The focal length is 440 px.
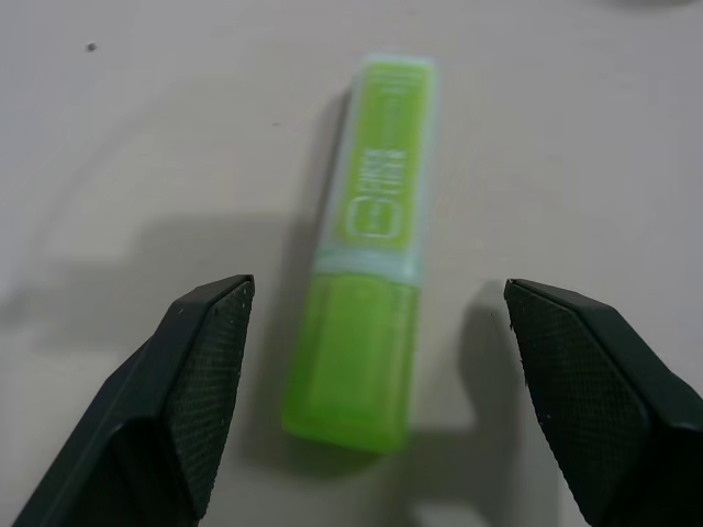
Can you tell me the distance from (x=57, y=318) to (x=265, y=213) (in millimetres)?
58

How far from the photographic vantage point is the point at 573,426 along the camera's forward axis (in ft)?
0.237

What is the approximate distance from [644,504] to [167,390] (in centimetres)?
7.0

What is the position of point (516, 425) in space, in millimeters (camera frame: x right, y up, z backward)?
(36, -35, -94)

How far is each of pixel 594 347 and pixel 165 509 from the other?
0.231 feet

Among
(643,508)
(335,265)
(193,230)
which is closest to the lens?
(643,508)

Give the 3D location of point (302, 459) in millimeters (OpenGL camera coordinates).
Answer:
(-10, -41, -92)

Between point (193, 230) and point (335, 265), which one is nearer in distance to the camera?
point (335, 265)

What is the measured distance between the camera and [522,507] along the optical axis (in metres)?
0.087

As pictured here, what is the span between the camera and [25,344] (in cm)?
10.5

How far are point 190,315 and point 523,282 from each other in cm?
6.8

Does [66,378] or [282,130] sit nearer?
[66,378]

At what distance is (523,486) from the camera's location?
0.088m

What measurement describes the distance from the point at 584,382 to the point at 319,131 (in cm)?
9.7

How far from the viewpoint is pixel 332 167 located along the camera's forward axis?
125mm

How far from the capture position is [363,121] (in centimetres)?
10.9

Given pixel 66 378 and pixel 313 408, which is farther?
pixel 66 378

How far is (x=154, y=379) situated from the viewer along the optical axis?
0.061 m

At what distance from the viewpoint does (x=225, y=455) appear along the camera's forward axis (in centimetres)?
9.1

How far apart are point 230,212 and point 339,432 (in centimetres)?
6.7

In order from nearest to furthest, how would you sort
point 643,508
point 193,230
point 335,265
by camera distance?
point 643,508
point 335,265
point 193,230

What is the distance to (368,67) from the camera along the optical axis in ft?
0.379

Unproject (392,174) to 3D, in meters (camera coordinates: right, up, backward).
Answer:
(0.010, 0.022, -0.102)
